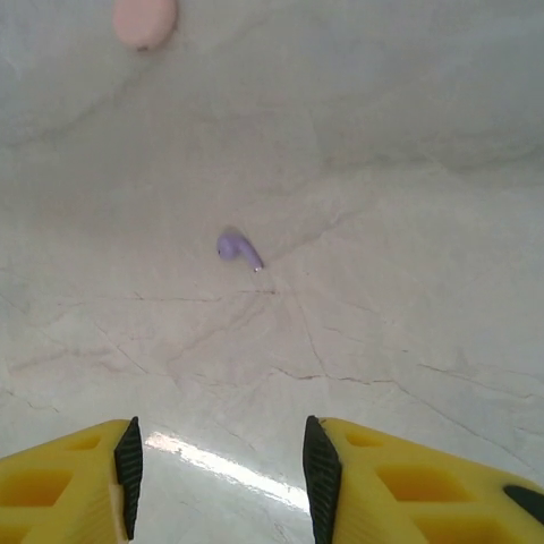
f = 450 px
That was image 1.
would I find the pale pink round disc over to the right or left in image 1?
left

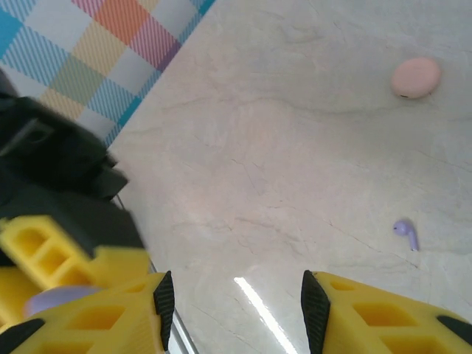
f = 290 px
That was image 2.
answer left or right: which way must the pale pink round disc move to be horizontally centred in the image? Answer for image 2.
left

